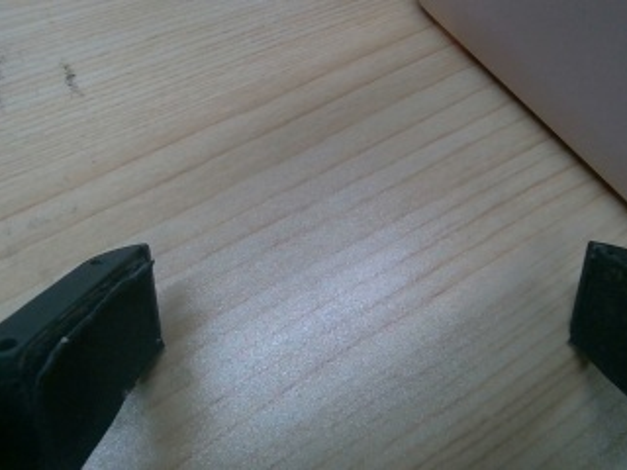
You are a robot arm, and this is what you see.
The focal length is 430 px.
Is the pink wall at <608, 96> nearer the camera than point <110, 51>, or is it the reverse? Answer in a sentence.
Of the pink wall at <608, 96> and point <110, 51>, the shallower in depth is the pink wall at <608, 96>.

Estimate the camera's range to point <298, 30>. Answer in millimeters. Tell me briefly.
In camera coordinates, point <298, 30> has a depth of 149 mm.

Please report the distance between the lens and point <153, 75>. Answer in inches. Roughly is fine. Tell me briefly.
The distance between the lens and point <153, 75> is 5 in.

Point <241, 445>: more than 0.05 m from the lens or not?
yes

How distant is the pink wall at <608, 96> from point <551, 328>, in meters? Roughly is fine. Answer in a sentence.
The real-world distance between point <551, 328> and the pink wall at <608, 96> is approximately 0.06 m.

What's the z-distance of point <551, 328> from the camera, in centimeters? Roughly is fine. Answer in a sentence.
Seen from the camera, point <551, 328> lies at a depth of 11 cm.

